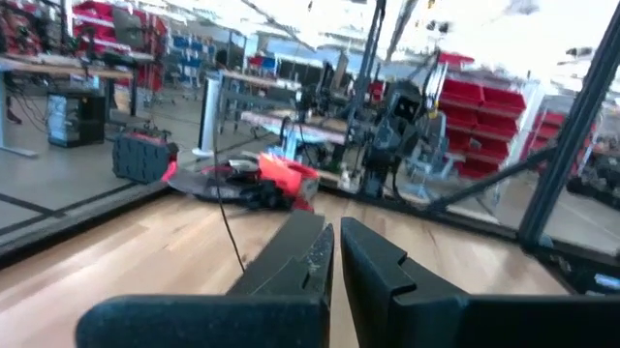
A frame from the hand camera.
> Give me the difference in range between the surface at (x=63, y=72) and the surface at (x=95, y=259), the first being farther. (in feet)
8.9 ft.
